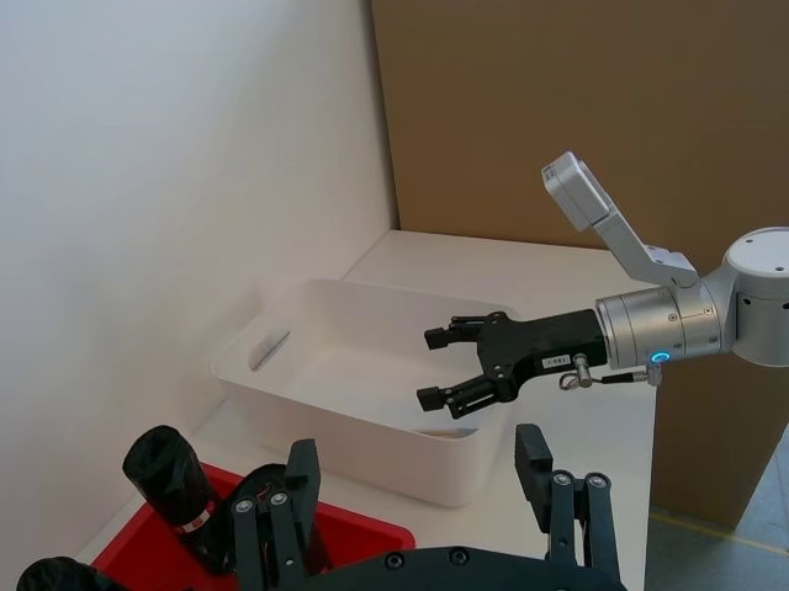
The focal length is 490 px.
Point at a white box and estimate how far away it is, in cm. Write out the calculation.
Position in the image: (335, 382)
Edges: (346, 474), (375, 286)
Span in pixels = sqrt((375 - 346)^2 + (474 - 286)^2) = 190 px
True span: about 22.0 cm
Distance = focal length * true span / span in pixels = 490 * 22.0 / 190 = 56.7 cm
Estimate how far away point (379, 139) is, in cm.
88.3
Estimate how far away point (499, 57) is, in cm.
70.8
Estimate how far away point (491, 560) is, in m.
0.126
